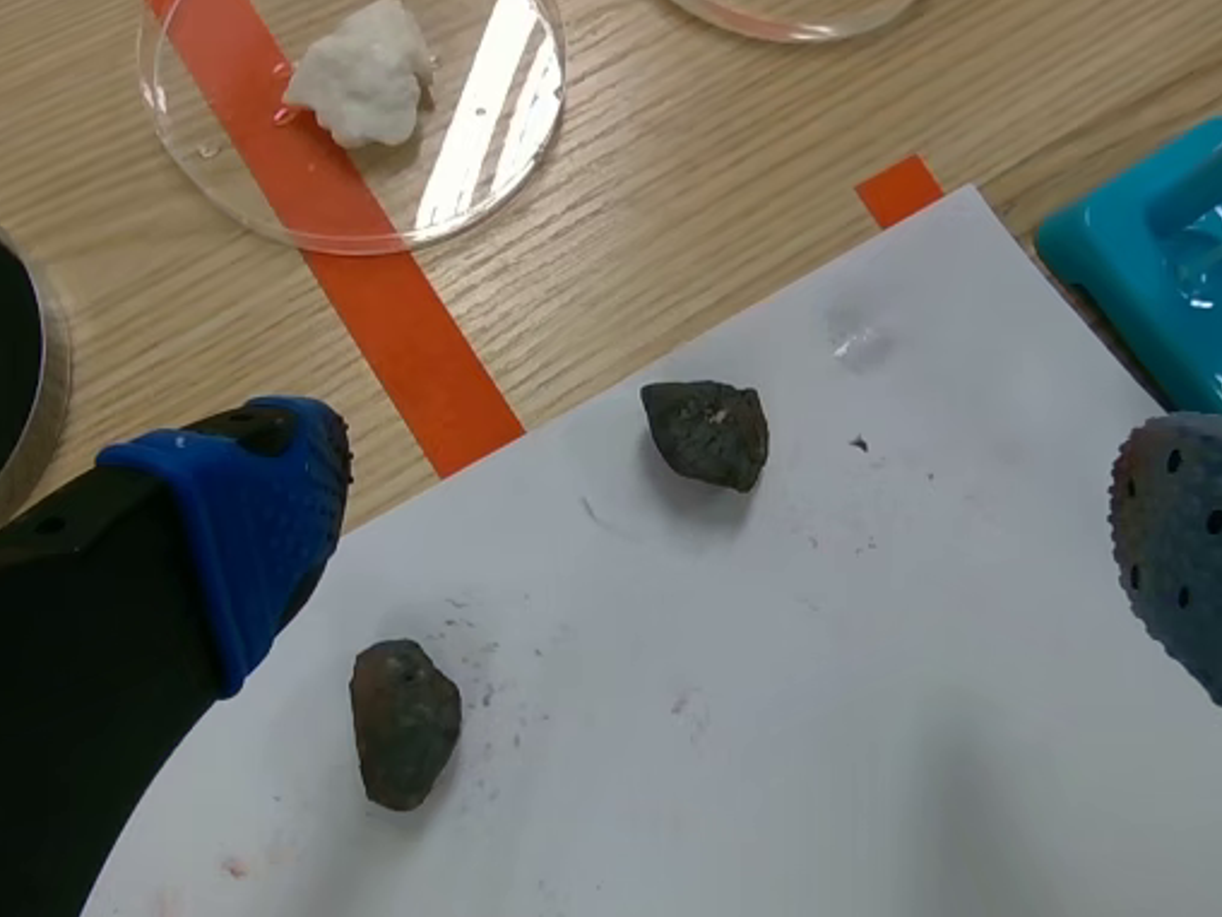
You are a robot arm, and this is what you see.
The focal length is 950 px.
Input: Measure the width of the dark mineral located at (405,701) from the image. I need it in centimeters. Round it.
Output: I'd put it at 2 centimeters.
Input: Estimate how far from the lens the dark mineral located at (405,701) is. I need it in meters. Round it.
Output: It's 0.16 meters away.
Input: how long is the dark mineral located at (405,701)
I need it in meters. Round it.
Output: 0.03 meters, roughly.
